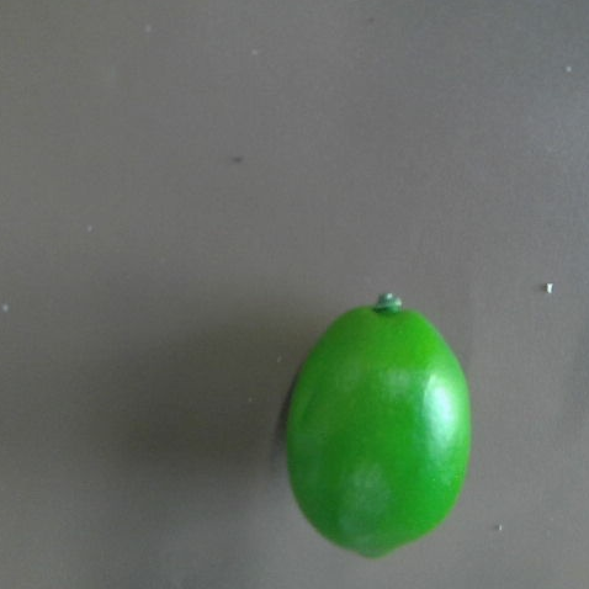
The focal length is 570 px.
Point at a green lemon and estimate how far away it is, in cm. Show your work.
Location: (378, 428)
Edge pixels: (378, 300), (378, 555)
Size in the image = 555 - 300 = 255 px
Physical size ~ 6.8 cm
Depth = focal length * physical size / size in the image = 570 * 6.8 / 255 = 15.2 cm
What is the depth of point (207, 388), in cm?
19.0
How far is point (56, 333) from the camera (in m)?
0.18
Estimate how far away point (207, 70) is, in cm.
16.8
